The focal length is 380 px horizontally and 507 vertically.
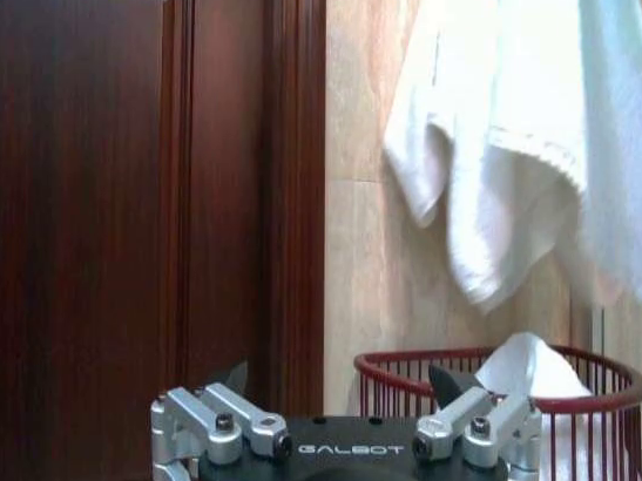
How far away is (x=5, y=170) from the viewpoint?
1.756 feet

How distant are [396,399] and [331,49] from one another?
0.386 meters

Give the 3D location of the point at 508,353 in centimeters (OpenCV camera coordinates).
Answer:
(24.6, 11.0, 49.5)

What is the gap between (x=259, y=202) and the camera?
0.621 metres

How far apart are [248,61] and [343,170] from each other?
218 millimetres

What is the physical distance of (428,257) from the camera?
613 millimetres

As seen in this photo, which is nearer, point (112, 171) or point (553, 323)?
point (112, 171)

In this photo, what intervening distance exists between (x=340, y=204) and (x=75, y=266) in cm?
39.8

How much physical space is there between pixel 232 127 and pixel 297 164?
152mm

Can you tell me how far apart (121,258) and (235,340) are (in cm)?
19.6

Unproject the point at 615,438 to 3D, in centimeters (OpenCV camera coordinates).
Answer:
(31.7, 16.0, 40.7)

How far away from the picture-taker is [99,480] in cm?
56.2

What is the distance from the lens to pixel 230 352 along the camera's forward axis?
0.614 metres

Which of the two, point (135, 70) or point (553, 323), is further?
point (553, 323)

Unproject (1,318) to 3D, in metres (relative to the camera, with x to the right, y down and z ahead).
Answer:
(-0.448, 0.082, 0.532)

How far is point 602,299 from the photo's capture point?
0.652m

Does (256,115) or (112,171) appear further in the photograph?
(256,115)

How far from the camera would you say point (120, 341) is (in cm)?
57.3

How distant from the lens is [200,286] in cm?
60.4

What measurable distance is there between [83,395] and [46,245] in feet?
0.568

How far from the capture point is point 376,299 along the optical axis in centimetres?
58.3
